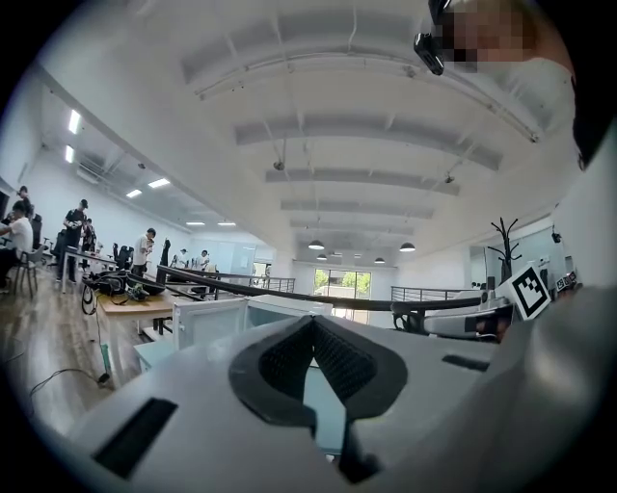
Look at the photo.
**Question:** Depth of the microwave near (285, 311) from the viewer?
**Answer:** approx. 64.4 centimetres

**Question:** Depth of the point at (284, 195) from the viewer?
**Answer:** approx. 454.3 centimetres

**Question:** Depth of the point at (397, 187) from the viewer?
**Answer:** approx. 348.7 centimetres

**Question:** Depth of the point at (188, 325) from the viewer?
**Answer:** approx. 37.5 centimetres

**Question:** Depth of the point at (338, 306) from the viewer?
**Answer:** approx. 101.4 centimetres

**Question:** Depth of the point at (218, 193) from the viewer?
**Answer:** approx. 230.4 centimetres

